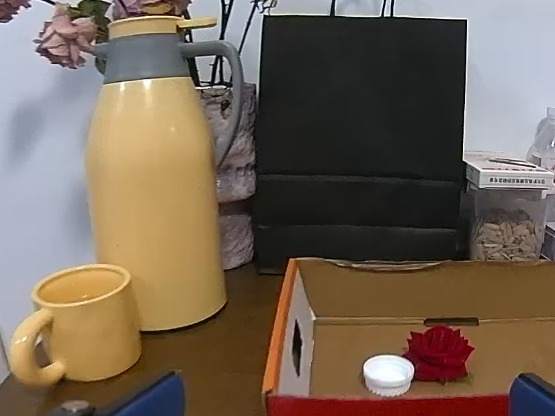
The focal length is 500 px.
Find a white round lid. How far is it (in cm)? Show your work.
Pixel: (386, 372)
Edges: (363, 375), (413, 375)
Size in pixels = 413 - 363 = 50 px
Real size ~ 4.0 cm
Depth = focal length * real size / size in pixels = 500 * 4.0 / 50 = 40.0 cm
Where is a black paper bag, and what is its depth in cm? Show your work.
Pixel: (360, 99)
Edges: (259, 107), (463, 115)
Size in pixels = sqrt((463 - 259)**2 + (115 - 107)**2) = 204 px
Real size ~ 24.6 cm
Depth = focal length * real size / size in pixels = 500 * 24.6 / 204 = 60.3 cm
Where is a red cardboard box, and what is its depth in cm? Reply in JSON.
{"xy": [543, 318], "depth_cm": 50.9}
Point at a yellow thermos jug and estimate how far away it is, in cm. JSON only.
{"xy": [151, 154], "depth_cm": 42.8}
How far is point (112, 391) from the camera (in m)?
0.378
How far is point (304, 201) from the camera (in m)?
0.612
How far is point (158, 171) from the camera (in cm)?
43.6
